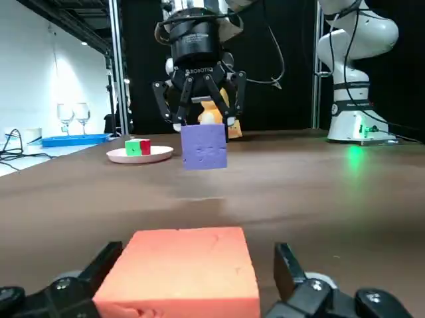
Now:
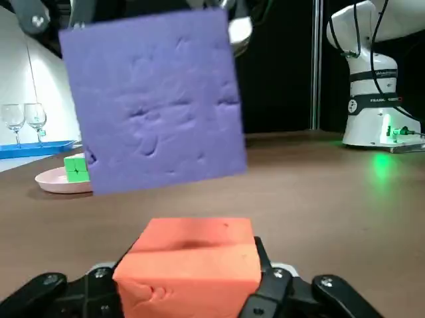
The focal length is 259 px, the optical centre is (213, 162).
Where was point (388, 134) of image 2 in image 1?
[360, 131]
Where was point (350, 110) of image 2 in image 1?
[332, 112]
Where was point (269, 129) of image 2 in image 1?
[275, 128]
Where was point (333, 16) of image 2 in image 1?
[319, 40]
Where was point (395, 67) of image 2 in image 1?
[367, 79]
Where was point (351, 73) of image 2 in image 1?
[334, 83]
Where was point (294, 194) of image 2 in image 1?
[274, 165]
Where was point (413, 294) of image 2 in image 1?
[309, 193]
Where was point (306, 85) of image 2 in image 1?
[308, 89]
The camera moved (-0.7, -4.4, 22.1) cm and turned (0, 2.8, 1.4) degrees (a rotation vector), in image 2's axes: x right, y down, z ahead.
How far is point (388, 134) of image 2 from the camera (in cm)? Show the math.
Same point in image 1: (360, 131)
Lens distortion: small
Corrected for the turn = (360, 131) rotated by (0, -2.8, -1.4) degrees = (343, 128)
Disparity in x = 343 − 388 = -45 px
Pixels from centre = 343 − 213 = 130 px
Depth = (focal length × move right − pixels from centre × move ahead) / disparity = (259 × (-0.7) − 130 × 22.1) / (-45) = (-181.3 − 2873) / (-45) = -3054.3 / (-45) = 67.9 cm
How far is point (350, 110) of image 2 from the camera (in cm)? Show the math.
Same point in image 1: (332, 112)
Lens distortion: small
Corrected for the turn = (332, 112) rotated by (0, -2.8, -1.4) degrees = (316, 110)
Disparity in x = 316 − 350 = -34 px
Pixels from centre = 316 − 213 = 103 px
Depth = (focal length × move right − pixels from centre × move ahead) / disparity = (259 × (-0.7) − 103 × 22.1) / (-34) = (-181.3 − 2276.3) / (-34) = -2457.6 / (-34) = 72.3 cm
